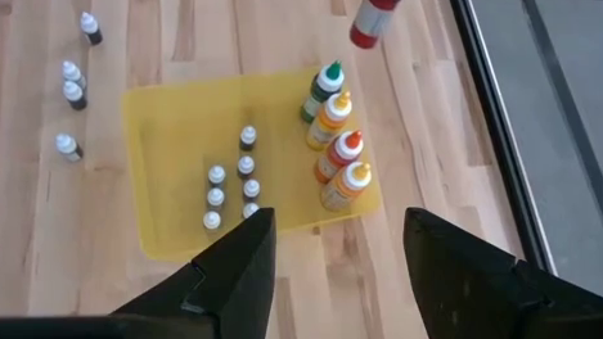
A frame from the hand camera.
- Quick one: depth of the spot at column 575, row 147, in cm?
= 173.9
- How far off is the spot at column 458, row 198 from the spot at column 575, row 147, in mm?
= 1521
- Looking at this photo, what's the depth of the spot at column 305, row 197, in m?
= 0.516
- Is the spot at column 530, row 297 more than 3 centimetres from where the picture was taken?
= Yep.
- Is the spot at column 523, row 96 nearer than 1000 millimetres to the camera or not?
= Nope.
